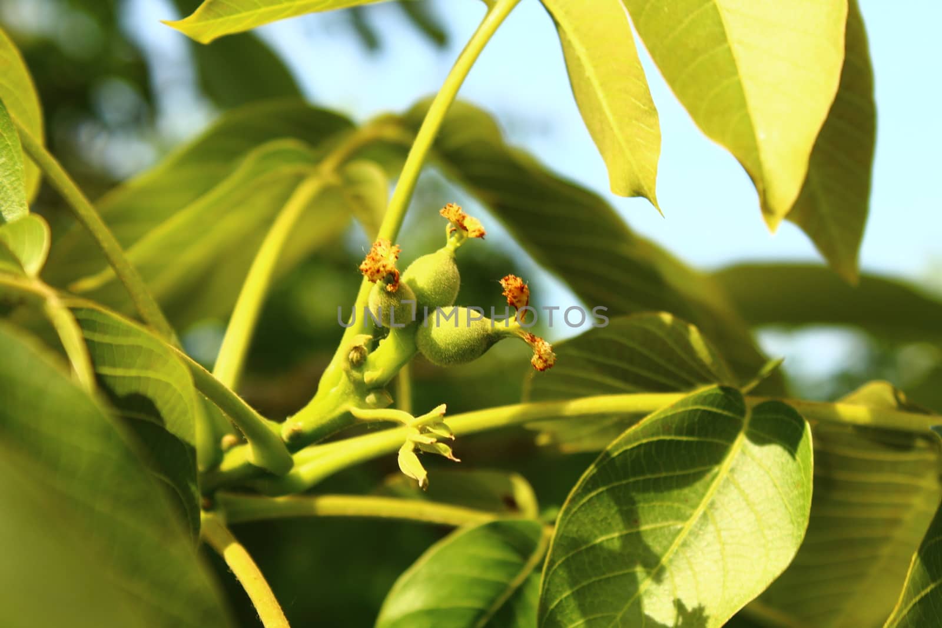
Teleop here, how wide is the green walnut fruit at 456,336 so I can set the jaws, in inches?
~0.3 inches
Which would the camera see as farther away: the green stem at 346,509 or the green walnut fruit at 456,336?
the green stem
